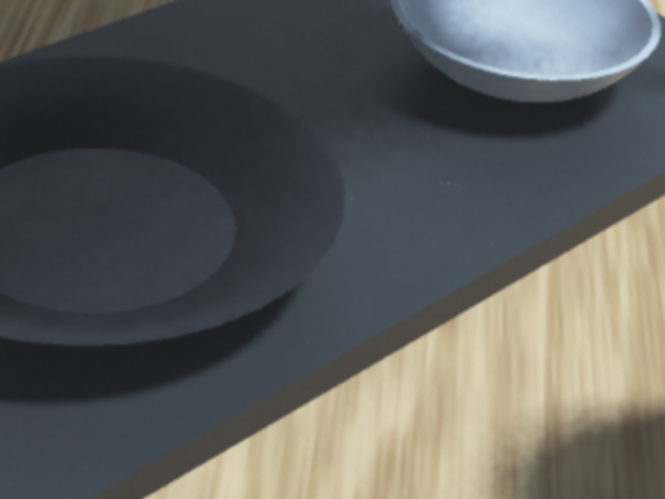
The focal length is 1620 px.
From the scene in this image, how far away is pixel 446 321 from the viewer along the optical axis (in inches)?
20.97

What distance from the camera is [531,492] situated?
1.552 ft

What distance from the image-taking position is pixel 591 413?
50.2 cm

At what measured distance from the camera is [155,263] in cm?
51.9

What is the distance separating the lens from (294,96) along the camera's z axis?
613mm
